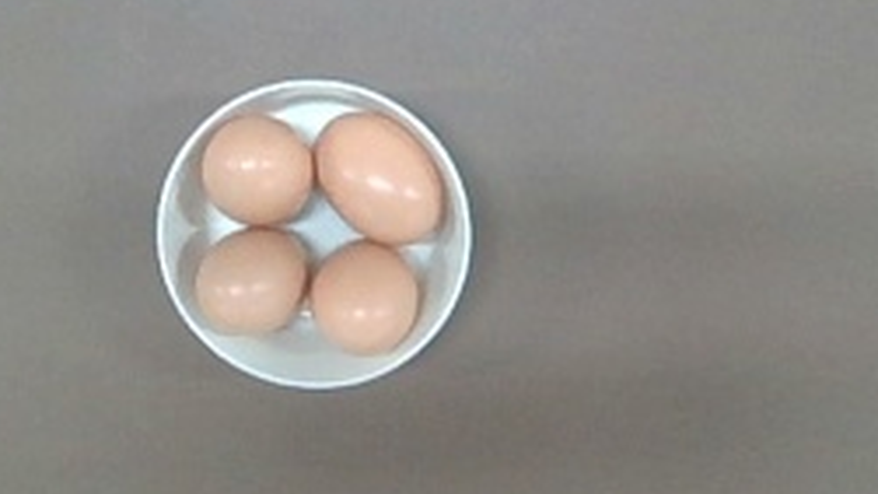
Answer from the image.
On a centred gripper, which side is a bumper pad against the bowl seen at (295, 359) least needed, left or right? right
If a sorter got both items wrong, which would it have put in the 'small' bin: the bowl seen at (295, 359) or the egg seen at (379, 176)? the bowl
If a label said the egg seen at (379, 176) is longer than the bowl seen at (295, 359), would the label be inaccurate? yes
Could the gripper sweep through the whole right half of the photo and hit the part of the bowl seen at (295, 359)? no
